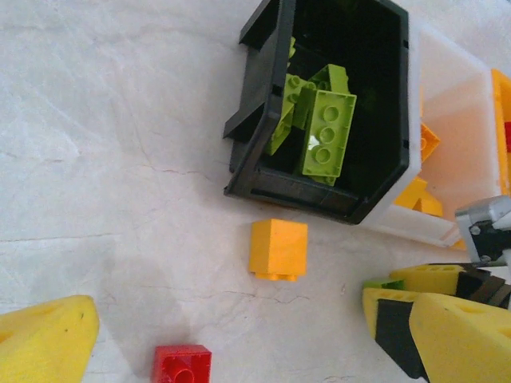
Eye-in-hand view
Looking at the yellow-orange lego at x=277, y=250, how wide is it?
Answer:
4.3 centimetres.
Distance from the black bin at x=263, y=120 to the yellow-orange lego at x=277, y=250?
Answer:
9.2 centimetres.
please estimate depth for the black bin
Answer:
18.4 centimetres.
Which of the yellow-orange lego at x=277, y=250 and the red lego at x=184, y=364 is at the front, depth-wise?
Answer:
The red lego.
